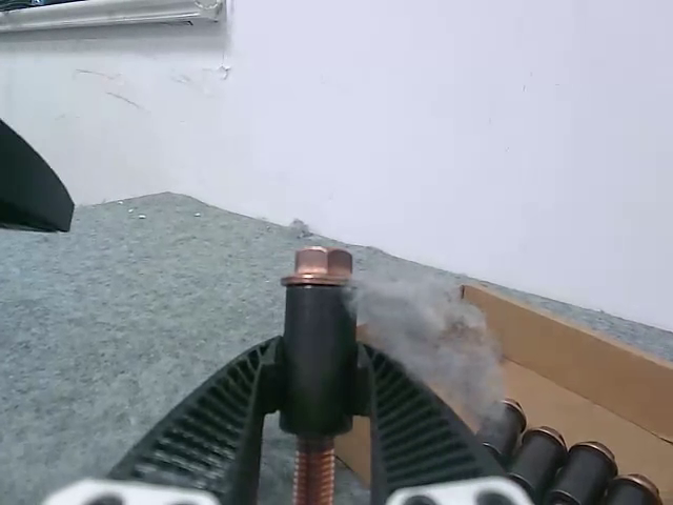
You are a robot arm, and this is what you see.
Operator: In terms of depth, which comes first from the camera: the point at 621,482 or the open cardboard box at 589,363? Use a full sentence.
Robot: Between the point at 621,482 and the open cardboard box at 589,363, the one more in the foreground is the point at 621,482.
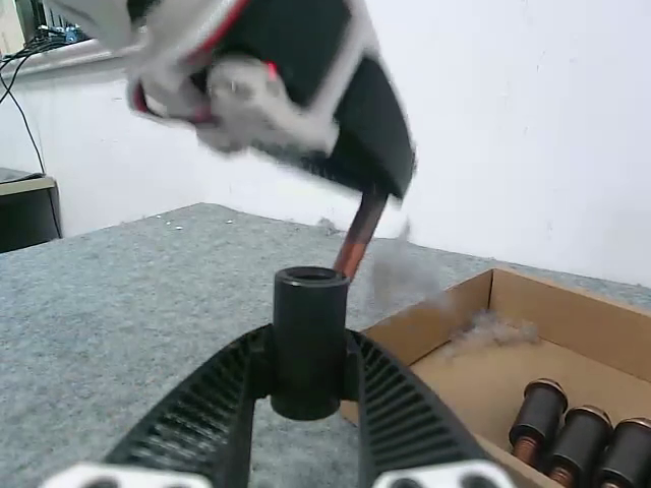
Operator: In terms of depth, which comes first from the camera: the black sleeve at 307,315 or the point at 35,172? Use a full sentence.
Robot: Between the black sleeve at 307,315 and the point at 35,172, the one more in the foreground is the black sleeve at 307,315.
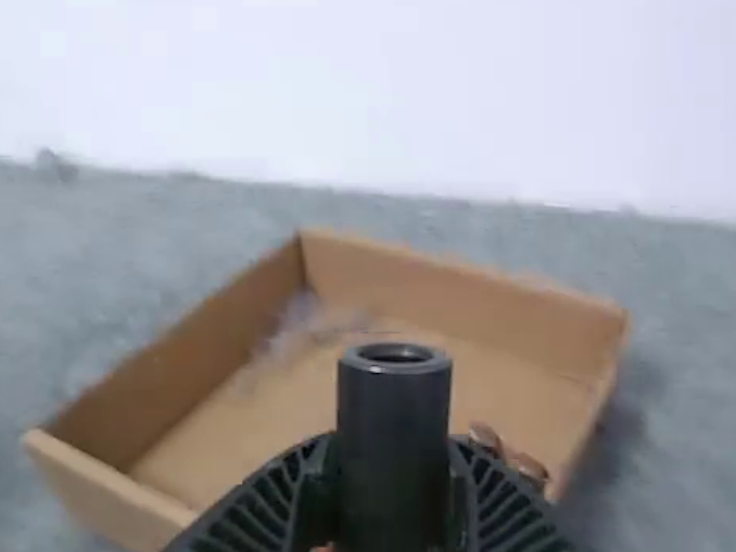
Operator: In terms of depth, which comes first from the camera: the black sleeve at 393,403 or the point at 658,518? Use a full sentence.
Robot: Between the black sleeve at 393,403 and the point at 658,518, the one more in the foreground is the black sleeve at 393,403.
